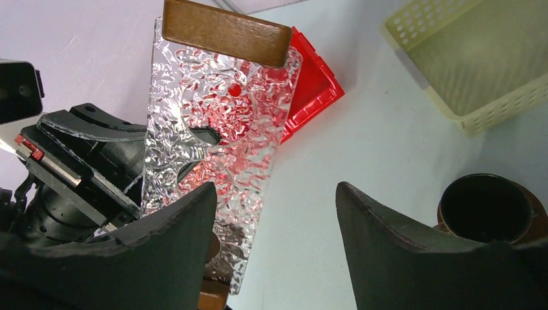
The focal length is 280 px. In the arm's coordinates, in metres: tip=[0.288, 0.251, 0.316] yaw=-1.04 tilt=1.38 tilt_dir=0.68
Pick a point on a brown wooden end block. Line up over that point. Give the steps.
Brown wooden end block: at (204, 27)
Where the gripper would land: (421, 246)
Error right in the picture ≈ 0.012 m (measured parallel to the ground, though from here the point appears left of the landing spot)
Error up in the picture ≈ 0.056 m
Picture right, in the arm's axes = (cos(yaw), sin(yaw)) = (cos(-1.04), sin(-1.04)) = (0.506, -0.862)
Picture up, in the arm's axes = (-sin(yaw), cos(yaw)) = (0.862, 0.506)
Move = error right × picture right + error up × picture up = 0.012 × (0.506, -0.862) + 0.056 × (0.862, 0.506) = (0.054, 0.018) m
New position = tip + move = (0.288, 0.251) + (0.054, 0.018) = (0.342, 0.269) m
Distance to move = √(0.054² + 0.018²) = 0.057 m
Lined up to begin with (within 0.02 m)? 0.057 ≥ 0.02, so no
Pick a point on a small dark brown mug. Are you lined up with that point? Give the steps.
Small dark brown mug: at (492, 211)
Where the gripper would land: (421, 246)
Error right in the picture ≈ 0.087 m
Error up in the picture ≈ 0.020 m
Picture right, in the arm's axes = (cos(yaw), sin(yaw)) = (cos(-1.04), sin(-1.04)) = (0.506, -0.862)
Picture up, in the arm's axes = (-sin(yaw), cos(yaw)) = (0.862, 0.506)
Move = error right × picture right + error up × picture up = 0.087 × (0.506, -0.862) + 0.020 × (0.862, 0.506) = (0.061, -0.065) m
New position = tip + move = (0.288, 0.251) + (0.061, -0.065) = (0.349, 0.186) m
Distance to move = √(0.061² + (-0.065)²) = 0.089 m
Lined up (within 0.02 m)? 0.089 ≥ 0.02, so no
